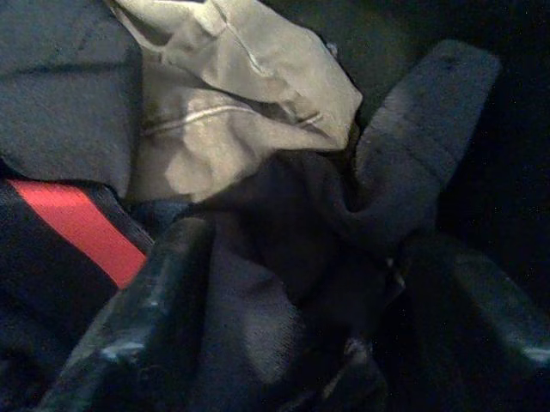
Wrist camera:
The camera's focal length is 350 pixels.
### What's the distance to pixel (x=335, y=351) from the camera position in m? Round it.
0.09 m.

### From this vantage point, how far off is pixel (x=408, y=103) in m? Round it.
0.10 m.

### Which has the larger depth value, pixel (x=34, y=118) or pixel (x=264, y=63)?
Pixel (x=264, y=63).

### Estimate the camera's range to pixel (x=151, y=122). (Unit: m) Round it.
0.11 m.

### What's the depth of pixel (x=10, y=142) in this frame in m? Round it.
0.08 m.

### Estimate the distance from the camera to pixel (x=250, y=263). (Unit: m) Round it.
0.10 m.

### How distant is pixel (x=151, y=122) from pixel (x=408, y=103) in m? Round it.
0.08 m.

